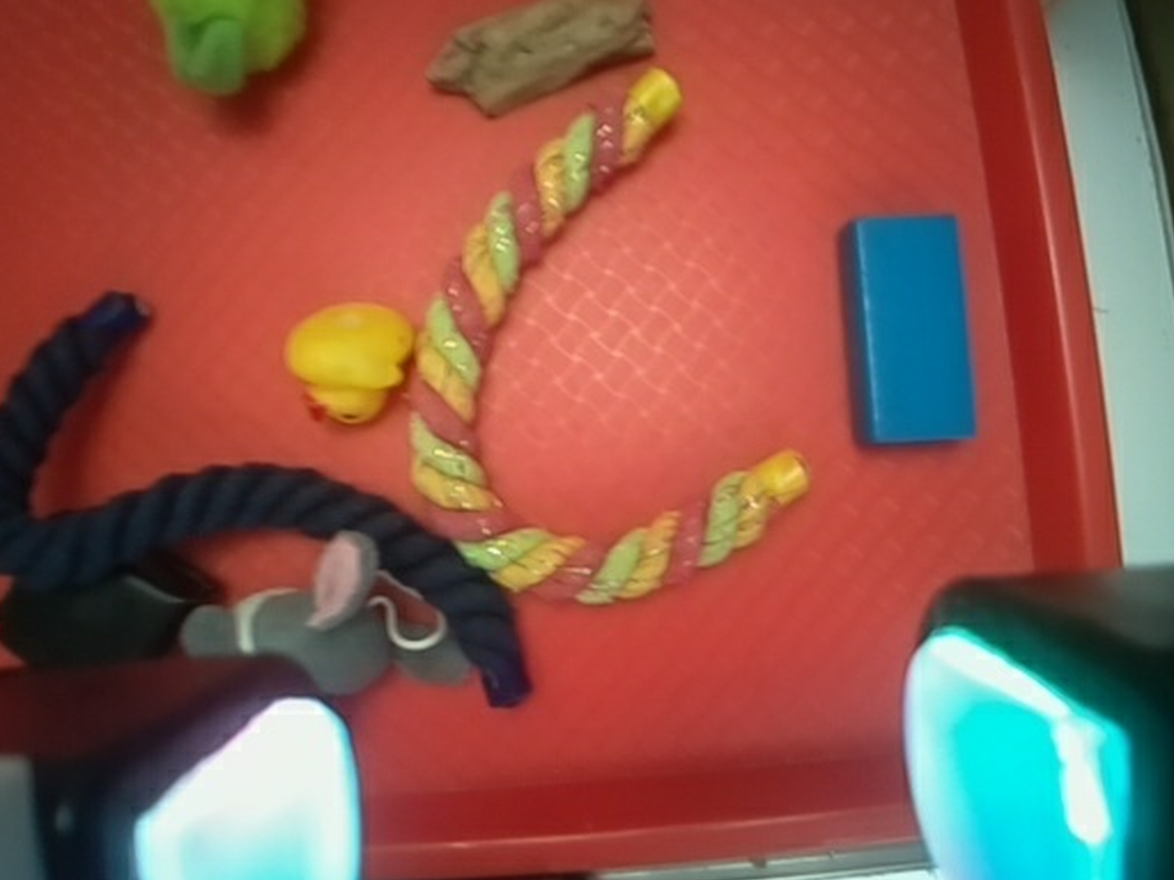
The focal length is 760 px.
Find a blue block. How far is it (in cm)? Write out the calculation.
Position in the image: (910, 327)
Opposite edges: (898, 216), (918, 445)
Apparent size = √((918 - 898)² + (445 - 216)²) = 230 px
Actual size ≈ 6.4 cm
Distance = focal length · actual size / apparent size = 760 · 6.4 / 230 = 21.1 cm
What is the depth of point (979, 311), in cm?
22.4
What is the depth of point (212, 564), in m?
0.219
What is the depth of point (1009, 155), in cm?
21.7
